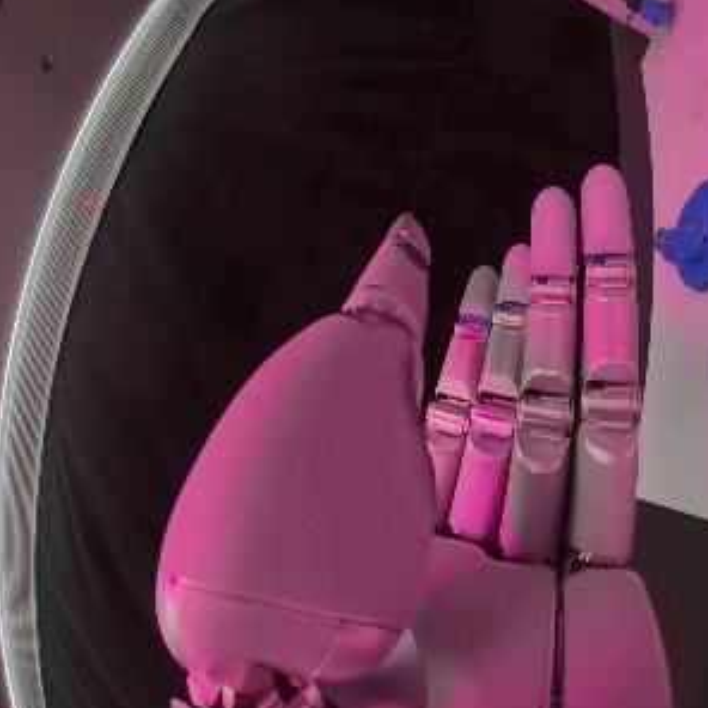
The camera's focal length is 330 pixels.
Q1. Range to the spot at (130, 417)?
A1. 27.7 inches

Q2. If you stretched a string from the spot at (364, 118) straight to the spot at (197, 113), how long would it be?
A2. 23.0 inches

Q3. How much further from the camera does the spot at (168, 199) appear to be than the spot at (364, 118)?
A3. 6.9 inches

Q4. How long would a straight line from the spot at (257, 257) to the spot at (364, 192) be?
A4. 9.5 inches

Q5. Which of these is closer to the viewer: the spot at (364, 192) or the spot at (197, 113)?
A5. The spot at (364, 192)

